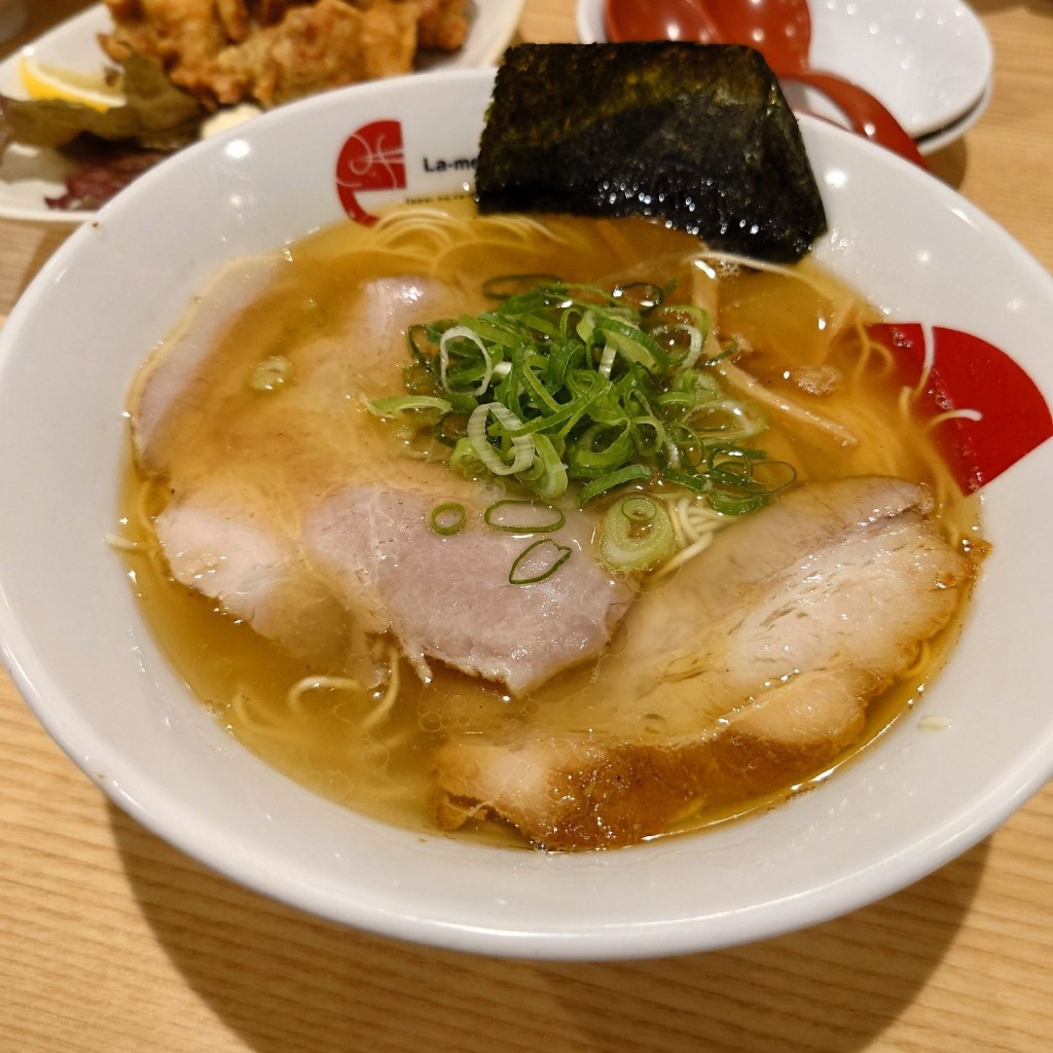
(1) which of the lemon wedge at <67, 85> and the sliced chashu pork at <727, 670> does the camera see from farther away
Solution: The lemon wedge
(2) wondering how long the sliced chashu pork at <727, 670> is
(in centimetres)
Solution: 10.6 centimeters
